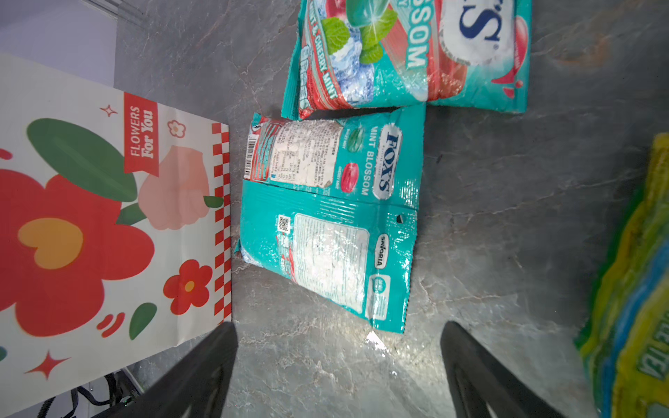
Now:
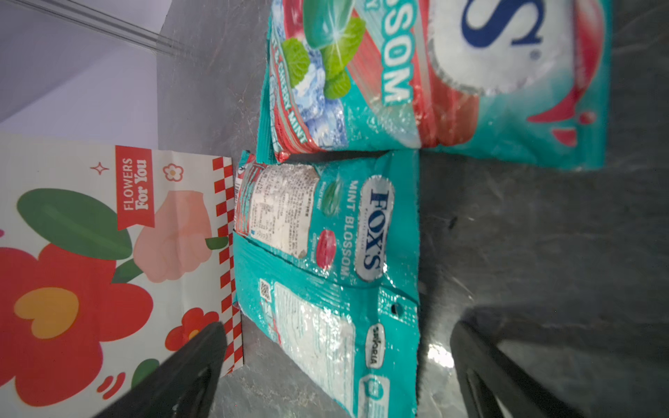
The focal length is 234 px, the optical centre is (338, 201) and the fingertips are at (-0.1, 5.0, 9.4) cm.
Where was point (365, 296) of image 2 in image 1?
[378, 210]
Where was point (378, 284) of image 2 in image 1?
[387, 203]
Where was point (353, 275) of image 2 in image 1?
[371, 194]
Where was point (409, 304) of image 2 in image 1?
[411, 212]
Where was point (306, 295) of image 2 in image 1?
[329, 216]
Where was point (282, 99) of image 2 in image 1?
[318, 63]
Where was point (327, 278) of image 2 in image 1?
[350, 199]
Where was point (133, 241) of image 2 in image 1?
[138, 186]
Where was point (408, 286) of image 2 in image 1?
[411, 200]
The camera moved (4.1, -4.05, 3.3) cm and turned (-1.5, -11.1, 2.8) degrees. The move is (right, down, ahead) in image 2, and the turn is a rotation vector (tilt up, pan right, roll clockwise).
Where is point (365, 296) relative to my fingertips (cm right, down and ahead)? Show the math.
Match in image 1: (378, 210)
Lens distortion: small
With the camera's turn undone = (378, 210) rotated by (1.5, 11.1, -2.8) degrees = (427, 201)
Shift in y = 201 - 296 = -95 px
Pixels from centre = 201 - 201 = 0 px
Depth = (focal length * move down - pixels from centre * move ahead) / shift = (234 * (-4.05) - 0 * 3.3) / (-95) = (-947.7 - 0) / (-95) = -947.7 / (-95) = 10.0 cm
Right of the camera: about 1.1 cm
Down from the camera: about 3.8 cm
Offset = (right, down, depth) - fingertips = (1.1, 3.8, 10.0) - (-0.1, 5.0, 9.4) = (1.2, -1.2, 0.6) cm
Between the fingers? maybe
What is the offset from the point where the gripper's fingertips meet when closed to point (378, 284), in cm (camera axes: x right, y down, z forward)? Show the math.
Match in image 1: (387, 203)
Lens distortion: small
With the camera's turn undone = (387, 203) rotated by (1.5, 11.1, -2.8) degrees = (437, 193)
Shift in y = 193 - 284 = -91 px
Pixels from centre = 193 - 201 = -8 px
Depth = (focal length * move down - pixels from centre * move ahead) / shift = (234 * (-4.05) - (-8) * 3.3) / (-91) = (-947.7 - (-26.4)) / (-91) = -921.3 / (-91) = 10.1 cm
Right of the camera: about 1.7 cm
Down from the camera: about 3.3 cm
Offset = (right, down, depth) - fingertips = (1.7, 3.3, 10.1) - (-0.1, 5.0, 9.4) = (1.8, -1.7, 0.7) cm
Between the fingers? maybe
